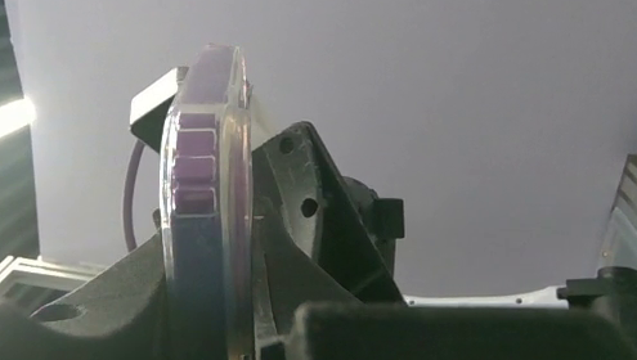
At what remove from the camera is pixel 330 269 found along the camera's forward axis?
251 mm

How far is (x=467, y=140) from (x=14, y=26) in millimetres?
671

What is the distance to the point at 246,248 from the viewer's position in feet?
0.300

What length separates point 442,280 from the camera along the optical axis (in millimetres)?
876

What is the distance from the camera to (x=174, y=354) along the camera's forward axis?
0.084m

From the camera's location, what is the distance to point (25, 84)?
803mm

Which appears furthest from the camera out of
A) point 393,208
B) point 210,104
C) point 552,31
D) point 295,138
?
point 552,31

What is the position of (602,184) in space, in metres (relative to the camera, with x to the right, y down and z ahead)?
(0.373, 0.004, 0.788)

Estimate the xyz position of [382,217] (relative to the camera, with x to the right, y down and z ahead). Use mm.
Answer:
(43, 25, 396)

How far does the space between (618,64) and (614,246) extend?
24.3cm

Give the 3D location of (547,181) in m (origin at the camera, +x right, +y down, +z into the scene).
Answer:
(0.304, 0.000, 0.792)

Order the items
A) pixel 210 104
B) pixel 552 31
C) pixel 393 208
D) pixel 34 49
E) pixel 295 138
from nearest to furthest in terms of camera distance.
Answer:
pixel 210 104 < pixel 295 138 < pixel 393 208 < pixel 552 31 < pixel 34 49

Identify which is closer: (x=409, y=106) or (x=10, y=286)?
(x=409, y=106)

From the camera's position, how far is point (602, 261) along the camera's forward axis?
82.5cm

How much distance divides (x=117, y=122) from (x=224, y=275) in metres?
0.790

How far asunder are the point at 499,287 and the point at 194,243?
2.780ft

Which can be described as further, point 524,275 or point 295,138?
point 524,275

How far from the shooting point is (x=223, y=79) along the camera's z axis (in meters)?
0.106

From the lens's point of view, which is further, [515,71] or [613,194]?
[613,194]

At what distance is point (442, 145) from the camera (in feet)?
2.569

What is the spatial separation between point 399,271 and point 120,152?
46.3 centimetres

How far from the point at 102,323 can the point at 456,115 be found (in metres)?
0.734

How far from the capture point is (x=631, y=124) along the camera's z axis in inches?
29.41
